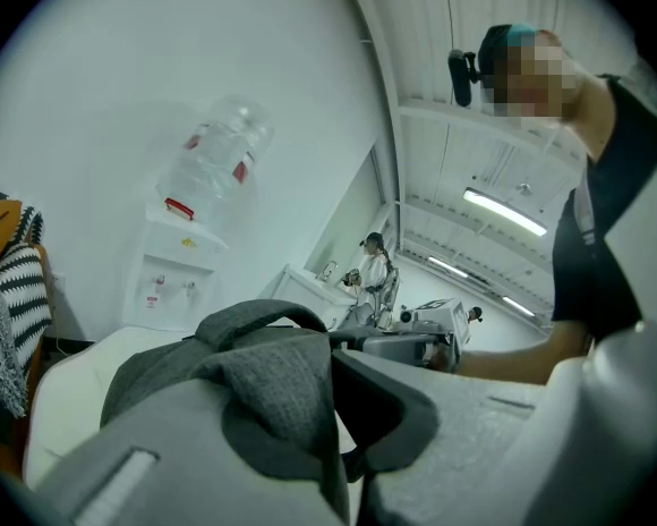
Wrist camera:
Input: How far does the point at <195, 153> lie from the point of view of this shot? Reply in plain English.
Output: 39.1 centimetres, roughly.
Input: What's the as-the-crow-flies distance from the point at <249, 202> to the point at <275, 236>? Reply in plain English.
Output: roughly 32.0 centimetres
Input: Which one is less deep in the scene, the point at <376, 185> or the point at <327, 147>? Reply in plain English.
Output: The point at <327, 147> is nearer the lens.
